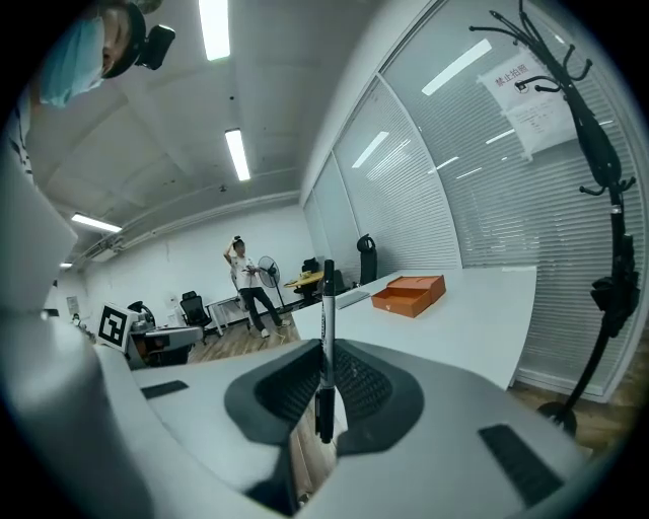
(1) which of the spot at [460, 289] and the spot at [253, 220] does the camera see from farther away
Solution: the spot at [253, 220]
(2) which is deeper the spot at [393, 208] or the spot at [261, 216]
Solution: the spot at [261, 216]
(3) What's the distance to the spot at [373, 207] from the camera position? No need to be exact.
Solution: 5 feet
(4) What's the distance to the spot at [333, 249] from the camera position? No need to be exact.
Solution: 9 feet
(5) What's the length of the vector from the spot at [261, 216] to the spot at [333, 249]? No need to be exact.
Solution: 7 feet
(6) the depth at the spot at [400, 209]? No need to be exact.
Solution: 4 feet
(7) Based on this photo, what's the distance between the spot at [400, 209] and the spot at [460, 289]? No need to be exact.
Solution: 3 feet
